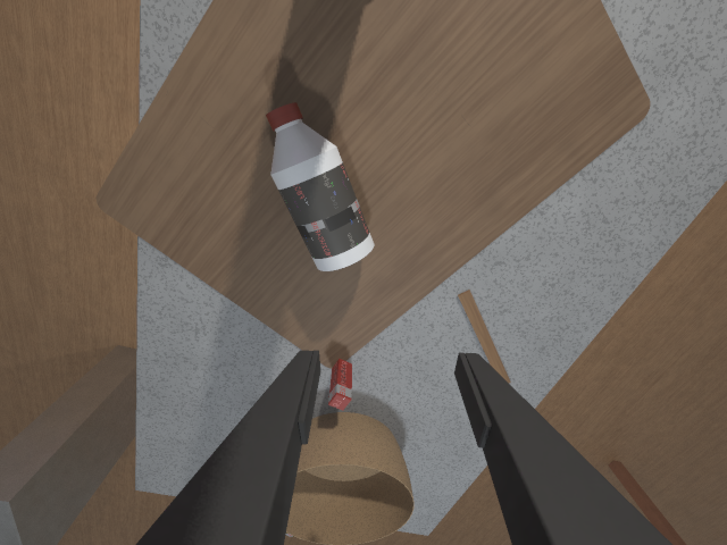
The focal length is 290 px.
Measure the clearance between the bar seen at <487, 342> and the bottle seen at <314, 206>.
About 145 mm
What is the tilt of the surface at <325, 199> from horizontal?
About 17°
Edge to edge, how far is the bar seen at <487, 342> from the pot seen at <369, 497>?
About 190 mm
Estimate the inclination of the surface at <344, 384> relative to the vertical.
About 0°
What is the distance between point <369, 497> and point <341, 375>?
About 303 mm
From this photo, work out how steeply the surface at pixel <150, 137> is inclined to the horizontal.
About 0°
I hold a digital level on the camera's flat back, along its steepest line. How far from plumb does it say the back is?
About 64°
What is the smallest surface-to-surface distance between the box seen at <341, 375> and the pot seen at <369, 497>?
About 71 mm
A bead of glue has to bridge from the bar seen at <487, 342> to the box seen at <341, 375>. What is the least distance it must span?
About 180 mm
